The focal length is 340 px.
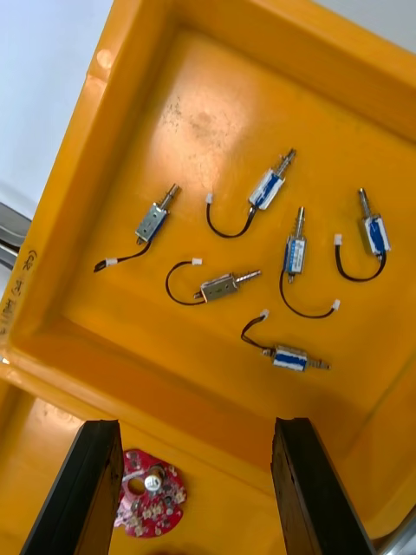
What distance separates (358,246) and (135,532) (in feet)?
1.14

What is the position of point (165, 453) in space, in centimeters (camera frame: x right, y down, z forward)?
(-2.6, 14.4, 26.4)

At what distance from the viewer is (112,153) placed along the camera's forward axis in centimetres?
26.5

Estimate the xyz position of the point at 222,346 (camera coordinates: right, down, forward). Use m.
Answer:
(0.021, 0.071, 0.311)

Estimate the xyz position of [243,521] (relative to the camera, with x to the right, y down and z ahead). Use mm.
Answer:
(45, 258, 344)

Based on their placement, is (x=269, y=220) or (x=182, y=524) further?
(x=182, y=524)

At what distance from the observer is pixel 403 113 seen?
0.767 ft

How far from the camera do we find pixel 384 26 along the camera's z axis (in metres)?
0.26

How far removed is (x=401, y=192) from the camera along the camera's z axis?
27.3cm

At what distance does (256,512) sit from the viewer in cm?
34.1

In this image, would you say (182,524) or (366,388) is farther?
(182,524)

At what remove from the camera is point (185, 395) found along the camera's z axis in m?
0.30

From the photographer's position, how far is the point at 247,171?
280 mm

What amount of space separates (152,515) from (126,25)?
41.6cm

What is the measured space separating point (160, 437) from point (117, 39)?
0.28 meters

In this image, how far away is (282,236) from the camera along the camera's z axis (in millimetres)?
287

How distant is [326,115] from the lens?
26.7cm

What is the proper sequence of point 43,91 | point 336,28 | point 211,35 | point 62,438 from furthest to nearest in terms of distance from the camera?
point 62,438 → point 43,91 → point 211,35 → point 336,28

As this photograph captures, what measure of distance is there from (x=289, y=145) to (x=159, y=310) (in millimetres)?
178

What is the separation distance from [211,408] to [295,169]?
0.22 meters

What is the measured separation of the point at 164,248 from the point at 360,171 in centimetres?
17.3

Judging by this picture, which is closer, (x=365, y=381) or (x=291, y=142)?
(x=291, y=142)

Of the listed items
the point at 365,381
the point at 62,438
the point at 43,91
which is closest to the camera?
the point at 43,91
